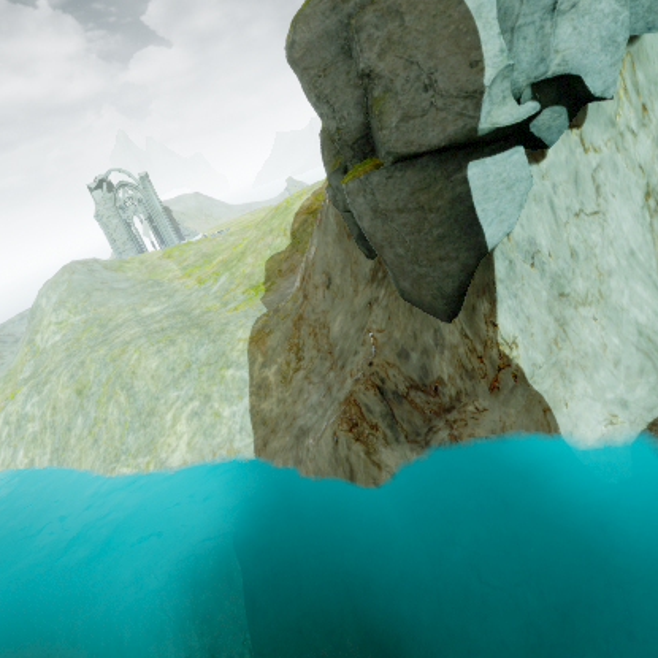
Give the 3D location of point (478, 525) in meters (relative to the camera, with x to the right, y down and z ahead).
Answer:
(4.03, 5.19, 13.99)

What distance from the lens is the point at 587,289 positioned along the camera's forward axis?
13.6 m

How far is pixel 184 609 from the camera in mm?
17949

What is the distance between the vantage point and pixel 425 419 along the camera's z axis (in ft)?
52.3

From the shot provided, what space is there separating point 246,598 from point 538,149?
16657 millimetres

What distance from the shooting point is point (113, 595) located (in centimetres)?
1954

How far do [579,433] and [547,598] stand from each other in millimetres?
3988

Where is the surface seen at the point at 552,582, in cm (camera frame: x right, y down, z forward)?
(542, 604, 1263)

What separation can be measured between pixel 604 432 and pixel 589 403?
0.80 meters

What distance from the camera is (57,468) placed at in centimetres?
2589

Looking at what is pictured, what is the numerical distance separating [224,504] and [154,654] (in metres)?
4.79

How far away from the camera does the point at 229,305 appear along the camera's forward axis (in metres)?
28.1

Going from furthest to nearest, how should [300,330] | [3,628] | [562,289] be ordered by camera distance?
[3,628], [300,330], [562,289]

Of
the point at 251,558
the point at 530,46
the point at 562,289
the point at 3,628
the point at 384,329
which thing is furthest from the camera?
the point at 3,628

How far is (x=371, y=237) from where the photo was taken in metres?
14.9

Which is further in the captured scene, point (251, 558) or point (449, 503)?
point (251, 558)

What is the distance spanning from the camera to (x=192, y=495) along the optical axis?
19858 millimetres

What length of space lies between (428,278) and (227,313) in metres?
14.2

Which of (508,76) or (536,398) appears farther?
(536,398)

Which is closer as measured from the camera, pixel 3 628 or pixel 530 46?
pixel 530 46

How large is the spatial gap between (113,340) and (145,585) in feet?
43.8

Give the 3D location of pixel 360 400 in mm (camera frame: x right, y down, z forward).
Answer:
(1010, 2112, 15790)

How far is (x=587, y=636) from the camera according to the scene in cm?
1176
